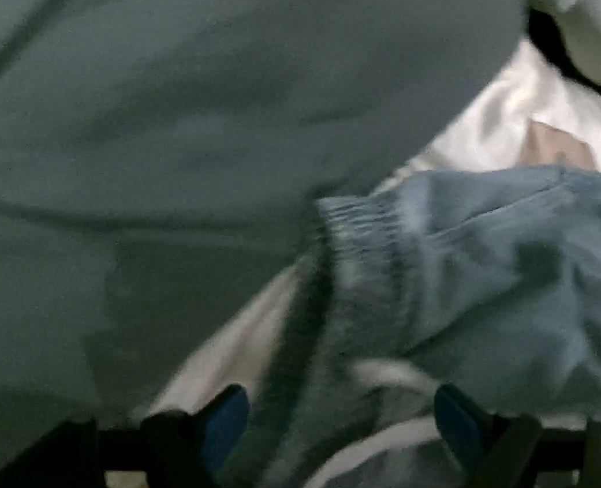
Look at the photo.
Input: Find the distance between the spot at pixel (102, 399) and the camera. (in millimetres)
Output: 166 mm
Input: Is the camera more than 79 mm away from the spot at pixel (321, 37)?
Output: yes
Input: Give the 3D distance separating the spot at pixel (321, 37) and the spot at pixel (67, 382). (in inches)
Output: 7.2 in
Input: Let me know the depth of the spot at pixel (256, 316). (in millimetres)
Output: 225 mm
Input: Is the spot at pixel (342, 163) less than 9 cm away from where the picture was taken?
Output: no
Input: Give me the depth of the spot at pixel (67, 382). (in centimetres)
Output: 15.2 cm
